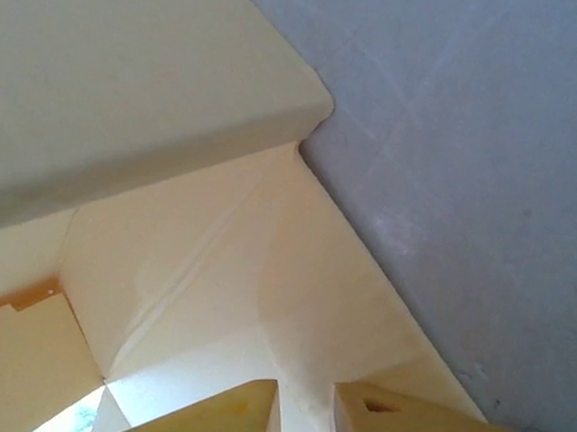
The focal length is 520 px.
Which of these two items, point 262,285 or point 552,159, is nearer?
point 552,159

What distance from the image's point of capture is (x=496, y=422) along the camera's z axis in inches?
2.74

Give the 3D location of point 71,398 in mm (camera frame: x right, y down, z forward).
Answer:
(-71, 60, 170)

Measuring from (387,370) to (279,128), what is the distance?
0.042 metres

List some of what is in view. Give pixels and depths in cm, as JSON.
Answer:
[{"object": "paper box", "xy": [84, 67], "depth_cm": 5.5}]

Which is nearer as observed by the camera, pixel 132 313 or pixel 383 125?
pixel 383 125

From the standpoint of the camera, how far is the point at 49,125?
0.050 meters

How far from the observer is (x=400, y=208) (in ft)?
0.228

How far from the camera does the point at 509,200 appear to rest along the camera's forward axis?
5.9cm

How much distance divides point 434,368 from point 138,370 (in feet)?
0.350

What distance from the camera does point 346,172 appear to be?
74 mm

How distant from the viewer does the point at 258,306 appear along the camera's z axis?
10.0 centimetres

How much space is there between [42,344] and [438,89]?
6.03 inches

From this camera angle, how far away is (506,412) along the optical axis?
6.8cm

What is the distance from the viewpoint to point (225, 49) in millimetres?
67

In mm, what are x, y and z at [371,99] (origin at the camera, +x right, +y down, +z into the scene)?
(11, -15, 67)

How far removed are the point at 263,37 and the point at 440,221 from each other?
35 millimetres
